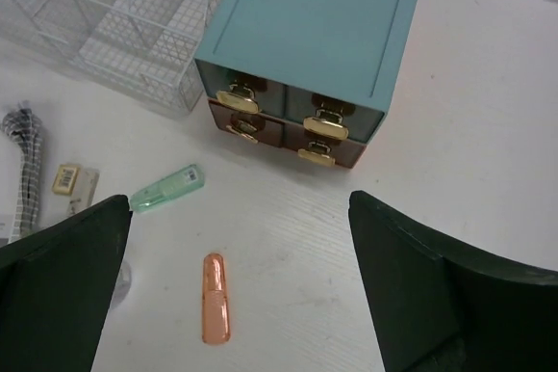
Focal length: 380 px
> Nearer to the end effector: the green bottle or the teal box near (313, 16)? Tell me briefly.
The teal box.
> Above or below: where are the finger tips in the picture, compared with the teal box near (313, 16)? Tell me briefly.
The finger tips appear below the teal box near (313, 16) in the picture.
